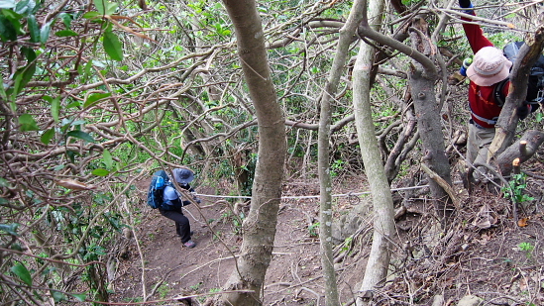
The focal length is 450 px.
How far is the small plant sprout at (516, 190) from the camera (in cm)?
390.8
